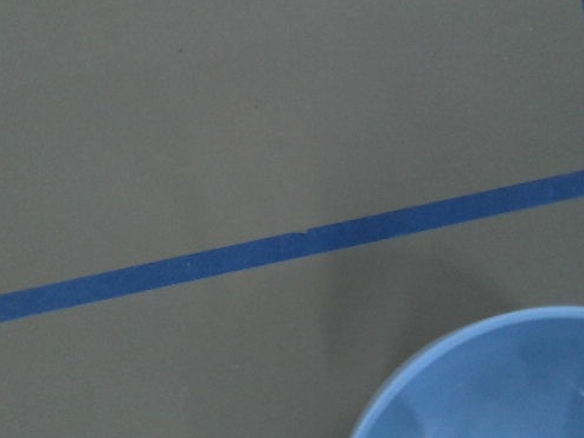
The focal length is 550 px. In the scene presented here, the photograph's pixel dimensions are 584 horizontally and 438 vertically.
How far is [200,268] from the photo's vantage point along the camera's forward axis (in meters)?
0.21

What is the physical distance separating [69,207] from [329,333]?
111mm

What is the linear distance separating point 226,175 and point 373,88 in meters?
0.07

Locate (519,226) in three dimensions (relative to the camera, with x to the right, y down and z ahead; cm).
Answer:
(8.8, 0.3, 21.2)

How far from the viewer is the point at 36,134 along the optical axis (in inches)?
8.45

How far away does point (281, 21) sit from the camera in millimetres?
218

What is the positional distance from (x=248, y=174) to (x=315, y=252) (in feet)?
0.13

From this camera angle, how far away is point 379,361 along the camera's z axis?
20.9 cm

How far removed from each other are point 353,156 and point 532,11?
0.303 ft

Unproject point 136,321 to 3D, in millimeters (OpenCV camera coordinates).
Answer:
(-59, 39, 209)

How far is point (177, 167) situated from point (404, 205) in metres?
0.09

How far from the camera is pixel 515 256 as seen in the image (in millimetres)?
211

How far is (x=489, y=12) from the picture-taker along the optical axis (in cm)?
21.8

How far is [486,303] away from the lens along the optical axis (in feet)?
0.69

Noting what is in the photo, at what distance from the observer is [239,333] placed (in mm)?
209

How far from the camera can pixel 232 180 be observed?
0.700ft

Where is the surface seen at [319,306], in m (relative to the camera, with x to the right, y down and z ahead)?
(0.010, 0.033, 0.210)

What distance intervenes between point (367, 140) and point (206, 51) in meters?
0.07
